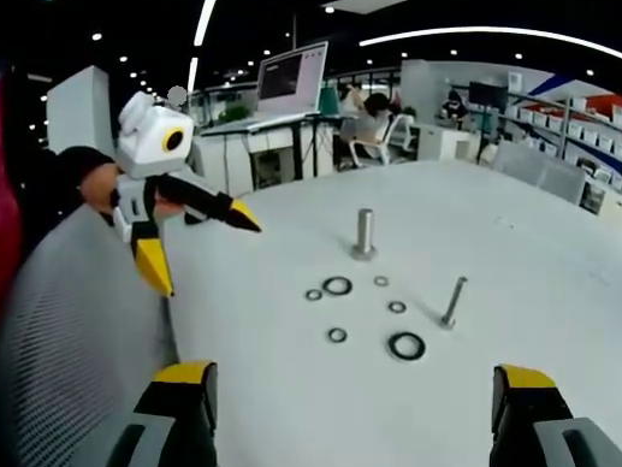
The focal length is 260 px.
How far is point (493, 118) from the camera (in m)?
2.887
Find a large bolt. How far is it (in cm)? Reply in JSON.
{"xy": [362, 252], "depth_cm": 33.6}
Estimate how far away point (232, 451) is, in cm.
12.9
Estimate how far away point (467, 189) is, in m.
0.637
